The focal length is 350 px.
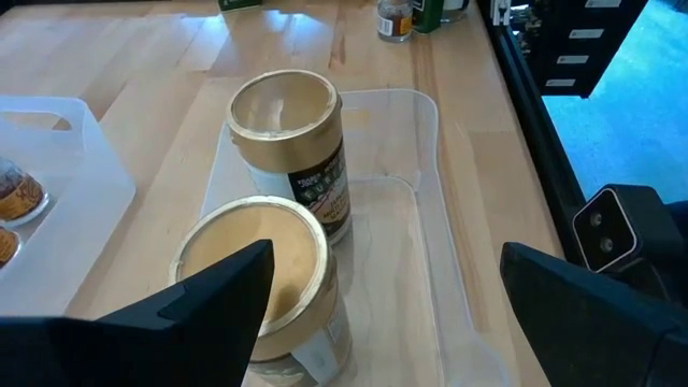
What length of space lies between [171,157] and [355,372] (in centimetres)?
25.2

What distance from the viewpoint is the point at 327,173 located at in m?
0.196

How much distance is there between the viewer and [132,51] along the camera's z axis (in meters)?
0.448

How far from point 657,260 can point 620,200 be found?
0.036 m

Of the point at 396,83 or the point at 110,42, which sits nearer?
the point at 396,83

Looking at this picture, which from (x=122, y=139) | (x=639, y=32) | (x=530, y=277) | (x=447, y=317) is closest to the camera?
(x=530, y=277)

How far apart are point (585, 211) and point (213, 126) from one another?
0.326m

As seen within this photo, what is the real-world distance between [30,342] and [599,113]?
1.762 metres

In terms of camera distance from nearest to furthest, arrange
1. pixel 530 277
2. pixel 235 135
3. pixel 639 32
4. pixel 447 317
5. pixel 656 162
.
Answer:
pixel 530 277 → pixel 235 135 → pixel 447 317 → pixel 656 162 → pixel 639 32

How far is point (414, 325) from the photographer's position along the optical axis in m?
0.223

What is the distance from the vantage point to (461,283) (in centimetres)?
23.8

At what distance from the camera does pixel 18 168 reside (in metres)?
0.277

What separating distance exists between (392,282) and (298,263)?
13.1 cm

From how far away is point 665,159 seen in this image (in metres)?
1.236

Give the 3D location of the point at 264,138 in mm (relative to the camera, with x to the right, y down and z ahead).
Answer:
(-39, -28, 166)

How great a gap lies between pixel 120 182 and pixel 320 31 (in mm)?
305

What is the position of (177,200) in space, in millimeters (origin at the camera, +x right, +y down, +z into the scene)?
(-144, 2, 294)

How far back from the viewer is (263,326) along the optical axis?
0.361 feet

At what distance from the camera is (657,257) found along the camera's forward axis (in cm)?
18.5

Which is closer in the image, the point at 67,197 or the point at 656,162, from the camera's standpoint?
the point at 67,197

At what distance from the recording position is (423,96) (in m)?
0.360

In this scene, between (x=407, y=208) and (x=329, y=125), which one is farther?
(x=407, y=208)

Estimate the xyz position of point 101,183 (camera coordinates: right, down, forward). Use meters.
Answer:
(-0.187, -0.011, 0.262)
